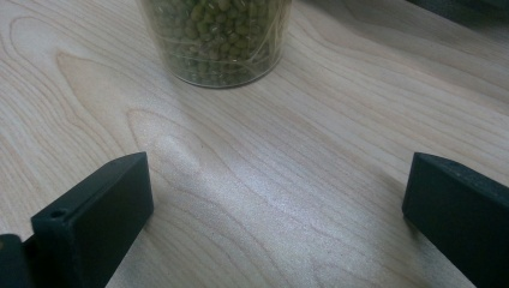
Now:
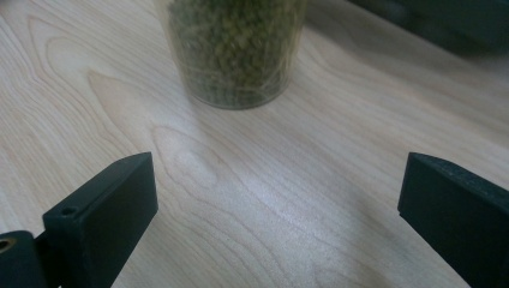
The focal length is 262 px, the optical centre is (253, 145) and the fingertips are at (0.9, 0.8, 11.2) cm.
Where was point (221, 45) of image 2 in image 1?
[199, 8]
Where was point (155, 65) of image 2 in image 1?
[132, 44]
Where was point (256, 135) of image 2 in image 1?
[244, 115]
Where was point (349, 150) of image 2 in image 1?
[350, 130]
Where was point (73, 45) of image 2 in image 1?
[41, 24]
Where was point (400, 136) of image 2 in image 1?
[405, 113]
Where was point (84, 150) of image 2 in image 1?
[50, 138]
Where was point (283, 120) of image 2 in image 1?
[275, 99]
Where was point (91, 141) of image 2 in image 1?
[59, 127]
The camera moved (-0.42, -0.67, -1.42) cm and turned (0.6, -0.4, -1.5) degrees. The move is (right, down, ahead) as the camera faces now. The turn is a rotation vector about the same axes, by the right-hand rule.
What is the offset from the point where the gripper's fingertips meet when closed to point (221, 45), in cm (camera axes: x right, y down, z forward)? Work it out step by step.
Match in image 1: (199, 8)
Lens distortion: small
Corrected for the turn = (199, 8) rotated by (-0.6, 0.4, 1.5) degrees = (205, 10)
Parallax in y = 10 - 45 = -35 px
Pixels from centre = 10 - 145 = -135 px
Depth = (focal length · move down - pixels from centre · move ahead) / parallax = (262 · (-0.67) - (-135) · (-1.42)) / (-35) = (-175.54 - 191.7) / (-35) = -367.24 / (-35) = 10.5 cm
Right of the camera = (x - centre x) · depth / focal length = (221 - 253) · 10.5 / 262 = -1.3 cm
Down from the camera = (y - centre y) · depth / focal length = (45 - 145) · 10.5 / 262 = -4.0 cm
From the fingertips = (right, down, depth) - fingertips = (-1.3, -4.0, 10.5) - (0.9, 0.8, 11.2) = (-2.2, -4.8, -0.7) cm
If I closed now, would that point be between the fingertips? no
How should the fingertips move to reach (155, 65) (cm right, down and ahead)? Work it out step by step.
Match in image 1: (132, 44)
Lens distortion: small
Corrected for the turn = (132, 44) rotated by (-0.6, 0.4, 1.5) degrees = (137, 44)
Parallax in y = 44 - 65 = -21 px
Pixels from centre = 44 - 145 = -101 px
Depth = (focal length · move down - pixels from centre · move ahead) / parallax = (262 · (-0.67) - (-101) · (-1.42)) / (-21) = (-175.54 - 143.42) / (-21) = -318.96 / (-21) = 15.2 cm
Right of the camera = (x - centre x) · depth / focal length = (155 - 253) · 15.2 / 262 = -5.7 cm
Down from the camera = (y - centre y) · depth / focal length = (65 - 145) · 15.2 / 262 = -4.6 cm
From the fingertips = (right, down, depth) - fingertips = (-5.7, -4.6, 15.2) - (0.9, 0.8, 11.2) = (-6.6, -5.4, 4.0) cm
If I closed now, would that point be between the fingertips? no
